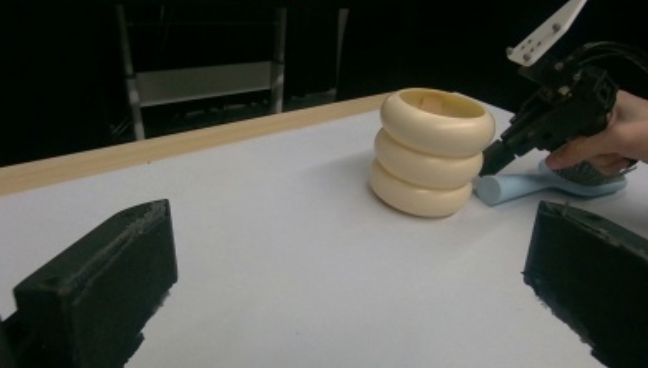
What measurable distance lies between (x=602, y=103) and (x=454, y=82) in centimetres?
86.1

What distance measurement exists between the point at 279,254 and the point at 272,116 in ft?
1.06

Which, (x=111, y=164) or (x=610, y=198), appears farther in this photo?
(x=610, y=198)

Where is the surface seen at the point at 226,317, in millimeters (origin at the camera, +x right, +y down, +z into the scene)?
(-62, 85, 226)

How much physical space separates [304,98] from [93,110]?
1.45 metres

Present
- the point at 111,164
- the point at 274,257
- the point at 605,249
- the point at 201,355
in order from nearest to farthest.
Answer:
the point at 605,249 → the point at 201,355 → the point at 274,257 → the point at 111,164

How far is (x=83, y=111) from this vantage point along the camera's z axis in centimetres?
125.6

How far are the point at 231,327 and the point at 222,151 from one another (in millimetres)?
233

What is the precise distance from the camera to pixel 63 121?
1.25m

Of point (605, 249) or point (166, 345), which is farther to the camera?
point (166, 345)

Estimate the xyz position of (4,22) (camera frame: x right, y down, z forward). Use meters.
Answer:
(-0.951, -0.480, 1.056)

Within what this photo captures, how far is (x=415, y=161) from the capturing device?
1.026ft

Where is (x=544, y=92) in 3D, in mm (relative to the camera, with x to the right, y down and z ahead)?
(214, -89, 352)

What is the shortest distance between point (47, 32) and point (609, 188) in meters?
1.45

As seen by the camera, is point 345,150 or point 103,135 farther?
point 103,135

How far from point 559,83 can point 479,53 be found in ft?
2.76

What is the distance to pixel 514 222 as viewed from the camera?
1.172ft

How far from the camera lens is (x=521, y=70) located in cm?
34.5

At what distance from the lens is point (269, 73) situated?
1.90m

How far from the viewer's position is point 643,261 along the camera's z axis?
63 millimetres

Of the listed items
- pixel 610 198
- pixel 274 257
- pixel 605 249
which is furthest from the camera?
pixel 610 198

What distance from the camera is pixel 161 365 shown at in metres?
0.19

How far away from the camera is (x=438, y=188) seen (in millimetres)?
322
